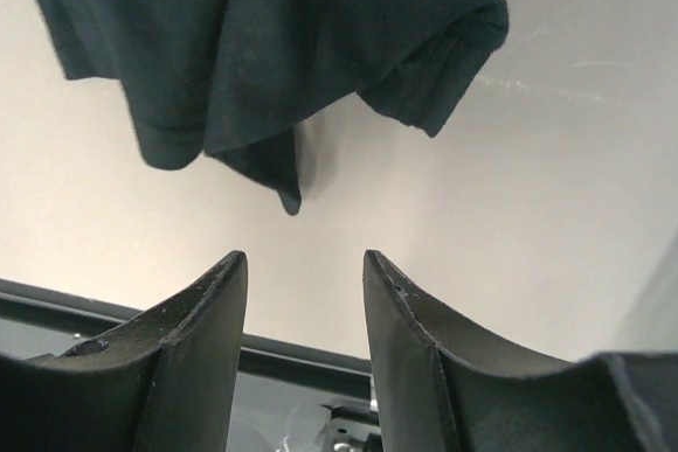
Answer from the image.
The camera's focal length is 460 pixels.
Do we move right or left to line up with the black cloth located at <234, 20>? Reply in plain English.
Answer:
Horizontally, the black cloth located at <234, 20> is offset from the gripper to the left.
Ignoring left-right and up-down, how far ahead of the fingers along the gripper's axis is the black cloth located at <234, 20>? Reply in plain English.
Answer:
Along the tool axis, the black cloth located at <234, 20> sits beyond the tool tip by 3.8 cm.
